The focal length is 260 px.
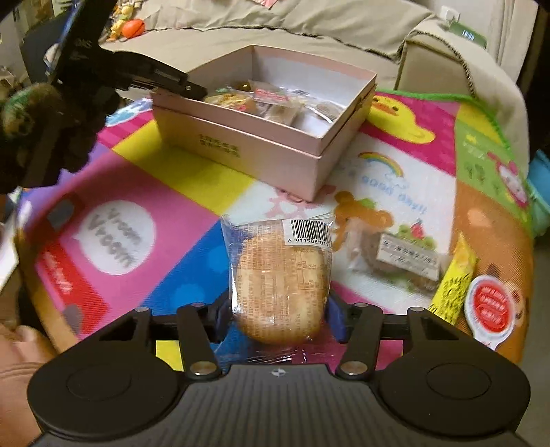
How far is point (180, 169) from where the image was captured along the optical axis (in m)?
0.258

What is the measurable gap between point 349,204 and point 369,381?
0.199 meters

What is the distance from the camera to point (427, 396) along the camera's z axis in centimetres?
4.1

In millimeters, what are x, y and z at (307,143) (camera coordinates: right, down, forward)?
(22, -68, 187)

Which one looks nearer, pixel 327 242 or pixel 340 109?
pixel 327 242

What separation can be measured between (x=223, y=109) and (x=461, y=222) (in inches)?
10.41

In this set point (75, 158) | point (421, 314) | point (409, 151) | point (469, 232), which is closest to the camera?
point (421, 314)

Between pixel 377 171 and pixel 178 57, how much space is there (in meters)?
0.876

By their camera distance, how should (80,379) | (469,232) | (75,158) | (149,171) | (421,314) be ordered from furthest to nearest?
1. (149,171)
2. (469,232)
3. (75,158)
4. (421,314)
5. (80,379)

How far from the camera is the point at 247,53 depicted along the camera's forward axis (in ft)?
1.078

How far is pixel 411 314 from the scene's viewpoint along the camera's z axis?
0.273 ft

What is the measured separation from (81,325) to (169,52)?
1051 mm

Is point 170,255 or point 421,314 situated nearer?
point 421,314

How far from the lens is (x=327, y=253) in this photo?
5.37 inches

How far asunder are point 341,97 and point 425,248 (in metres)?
0.245

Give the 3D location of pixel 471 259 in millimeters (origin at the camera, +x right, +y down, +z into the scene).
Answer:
(164, 22, 173)

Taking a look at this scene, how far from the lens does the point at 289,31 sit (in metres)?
0.911

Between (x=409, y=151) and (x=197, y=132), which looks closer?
(x=197, y=132)

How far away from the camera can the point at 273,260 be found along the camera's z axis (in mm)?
130

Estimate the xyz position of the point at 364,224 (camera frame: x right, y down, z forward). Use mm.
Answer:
(74, -8, 213)

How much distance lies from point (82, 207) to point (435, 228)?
0.373 metres

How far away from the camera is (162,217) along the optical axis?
0.221 metres

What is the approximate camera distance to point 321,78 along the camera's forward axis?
32.1cm
